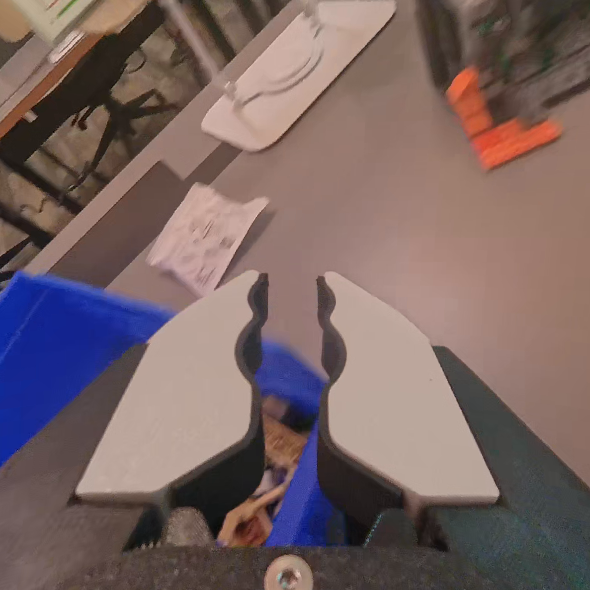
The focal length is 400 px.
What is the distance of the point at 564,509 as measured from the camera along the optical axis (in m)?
0.06

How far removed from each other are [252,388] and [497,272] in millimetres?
214

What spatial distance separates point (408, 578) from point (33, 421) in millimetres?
390

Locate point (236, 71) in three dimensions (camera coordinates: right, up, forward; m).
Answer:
(-0.081, 0.307, 0.564)

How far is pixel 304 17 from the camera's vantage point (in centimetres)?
49.0

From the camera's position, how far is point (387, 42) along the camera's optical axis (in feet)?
1.38

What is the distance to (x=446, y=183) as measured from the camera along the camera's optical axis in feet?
0.97

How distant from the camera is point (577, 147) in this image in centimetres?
26.1

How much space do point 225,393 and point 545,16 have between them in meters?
0.39

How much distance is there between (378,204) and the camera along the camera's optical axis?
1.044 ft

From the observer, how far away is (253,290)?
11.5 cm

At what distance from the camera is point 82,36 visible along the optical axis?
4.340 feet

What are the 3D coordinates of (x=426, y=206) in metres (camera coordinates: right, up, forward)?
(0.097, 0.064, 0.295)

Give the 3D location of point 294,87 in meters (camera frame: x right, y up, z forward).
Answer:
(-0.001, 0.234, 0.461)

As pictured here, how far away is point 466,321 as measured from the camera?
240mm

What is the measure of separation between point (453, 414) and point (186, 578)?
5.4 centimetres

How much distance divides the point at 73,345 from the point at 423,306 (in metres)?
0.31

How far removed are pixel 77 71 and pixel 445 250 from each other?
1.79m
